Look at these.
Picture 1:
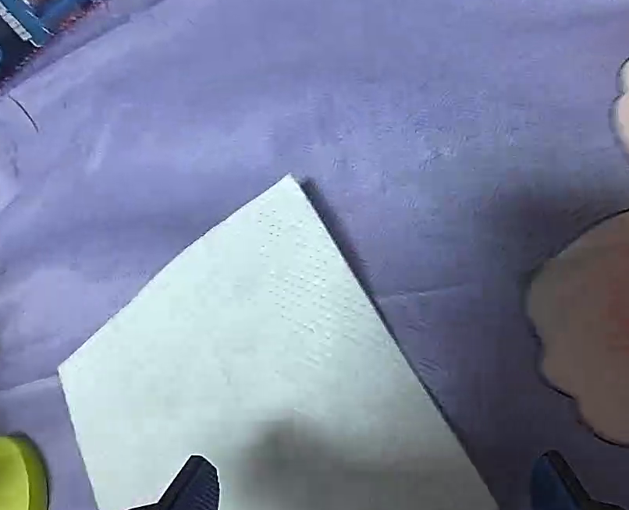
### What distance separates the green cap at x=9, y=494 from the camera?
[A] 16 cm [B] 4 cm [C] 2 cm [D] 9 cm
A

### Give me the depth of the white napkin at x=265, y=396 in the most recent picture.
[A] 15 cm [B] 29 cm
A

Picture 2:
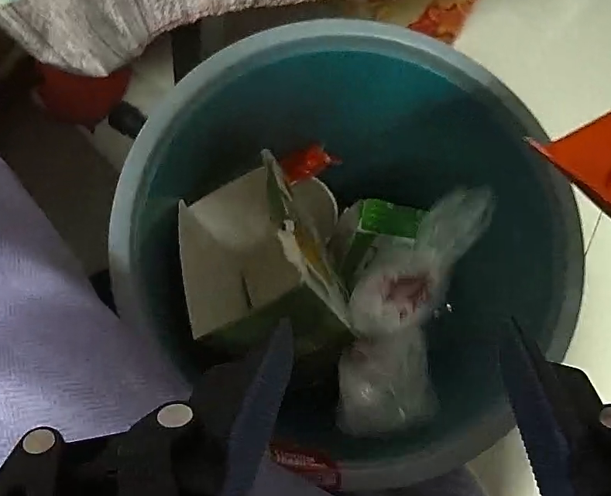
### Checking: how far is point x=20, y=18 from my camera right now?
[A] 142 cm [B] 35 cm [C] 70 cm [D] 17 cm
B

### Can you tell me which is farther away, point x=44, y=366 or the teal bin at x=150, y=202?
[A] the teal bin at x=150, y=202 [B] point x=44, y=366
A

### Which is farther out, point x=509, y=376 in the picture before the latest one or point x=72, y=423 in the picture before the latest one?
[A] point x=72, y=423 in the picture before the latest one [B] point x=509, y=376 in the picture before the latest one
A

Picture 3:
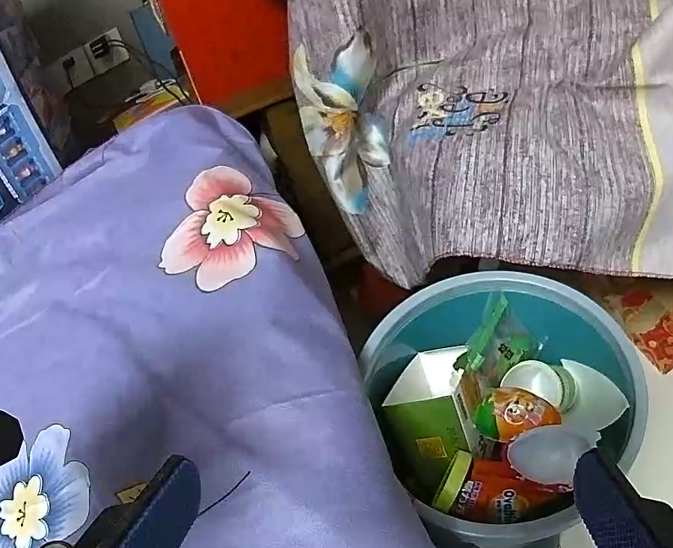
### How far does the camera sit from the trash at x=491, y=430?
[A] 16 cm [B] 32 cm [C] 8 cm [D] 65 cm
B

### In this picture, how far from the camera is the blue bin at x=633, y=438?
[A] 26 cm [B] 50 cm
A

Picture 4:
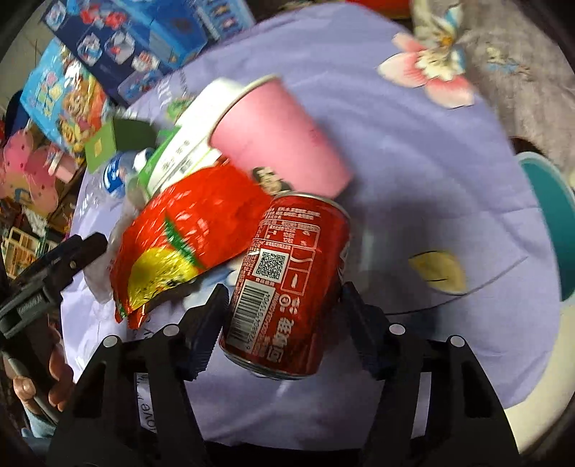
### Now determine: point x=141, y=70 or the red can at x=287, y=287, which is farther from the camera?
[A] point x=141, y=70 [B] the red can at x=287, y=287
A

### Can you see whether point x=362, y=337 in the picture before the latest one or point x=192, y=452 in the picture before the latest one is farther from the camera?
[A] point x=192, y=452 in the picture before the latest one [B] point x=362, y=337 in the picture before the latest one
B

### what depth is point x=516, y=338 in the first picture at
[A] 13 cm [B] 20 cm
A

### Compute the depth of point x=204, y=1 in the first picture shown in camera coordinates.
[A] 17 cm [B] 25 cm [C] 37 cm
B

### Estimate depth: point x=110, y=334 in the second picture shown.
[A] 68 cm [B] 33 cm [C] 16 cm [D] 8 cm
C

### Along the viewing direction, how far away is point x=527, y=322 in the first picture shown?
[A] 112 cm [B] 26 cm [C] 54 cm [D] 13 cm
D

